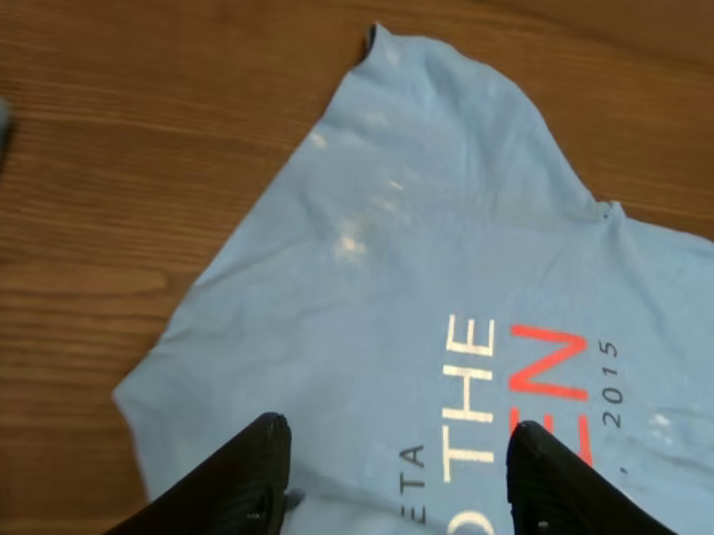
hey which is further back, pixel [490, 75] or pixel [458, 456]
Pixel [490, 75], it's more distant.
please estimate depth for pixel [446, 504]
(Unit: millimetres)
Approximately 272 millimetres.
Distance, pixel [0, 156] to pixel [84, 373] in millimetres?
It's about 129 millimetres.
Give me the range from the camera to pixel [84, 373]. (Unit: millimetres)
About 258 millimetres.
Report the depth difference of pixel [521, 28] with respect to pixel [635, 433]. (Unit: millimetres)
Roughly 80 millimetres farther from the camera.
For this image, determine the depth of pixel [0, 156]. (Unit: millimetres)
281 millimetres from the camera.
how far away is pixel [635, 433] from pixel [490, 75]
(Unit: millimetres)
276 millimetres
